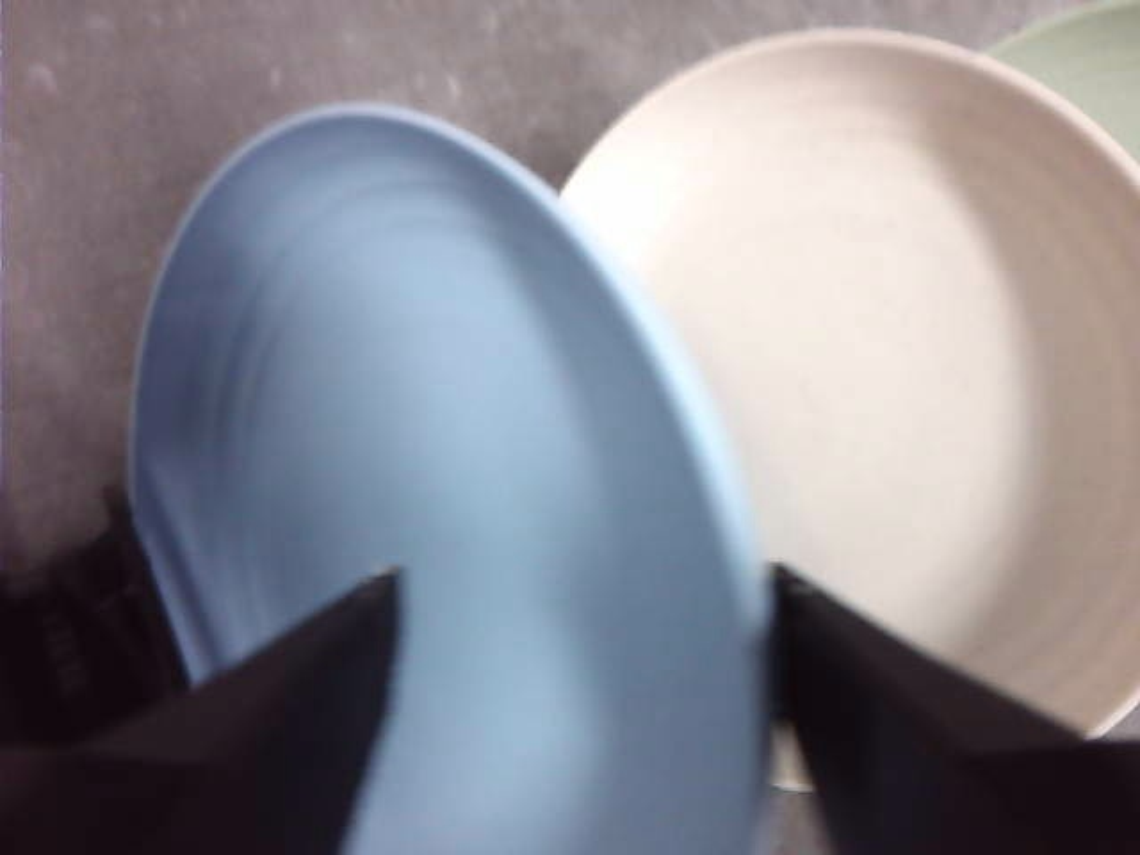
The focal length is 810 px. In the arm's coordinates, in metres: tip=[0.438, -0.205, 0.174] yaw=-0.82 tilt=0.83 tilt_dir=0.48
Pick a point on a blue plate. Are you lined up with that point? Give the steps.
Blue plate: pixel (447, 517)
Going straight down, the gripper lands at: (539, 628)
Error right in the picture: about -0.019 m
Error up in the picture: about 0.024 m
Picture right, in the arm's axes = (cos(yaw), sin(yaw)) = (cos(-0.82), sin(-0.82)) = (0.682, -0.731)
Picture up, in the arm's axes = (-sin(yaw), cos(yaw)) = (0.731, 0.682)
Move = error right * picture right + error up * picture up = -0.019 * (0.682, -0.731) + 0.024 * (0.731, 0.682) = (0.005, 0.030) m
Goal = tip + move = (0.438, -0.205) + (0.005, 0.030) = (0.443, -0.175) m
Distance to move = sqrt(0.005^2 + 0.030^2) = 0.030 m
Lined up (within 0.02 m)? 0.030 >= 0.02, so no
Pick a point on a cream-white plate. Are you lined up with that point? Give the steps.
Cream-white plate: pixel (891, 357)
Going straight down, the gripper lands at: (539, 628)
Error right in the picture: about 0.099 m
Error up in the picture: about 0.080 m
Picture right, in the arm's axes = (cos(yaw), sin(yaw)) = (cos(-0.82), sin(-0.82)) = (0.682, -0.731)
Picture up, in the arm's axes = (-sin(yaw), cos(yaw)) = (0.731, 0.682)
Move = error right * picture right + error up * picture up = 0.099 * (0.682, -0.731) + 0.080 * (0.731, 0.682) = (0.126, -0.018) m
Goal = tip + move = (0.438, -0.205) + (0.126, -0.018) = (0.564, -0.223) m
Distance to move = sqrt(0.126^2 + (-0.018)^2) = 0.127 m
Lined up (within 0.02 m)? 0.127 >= 0.02, so no
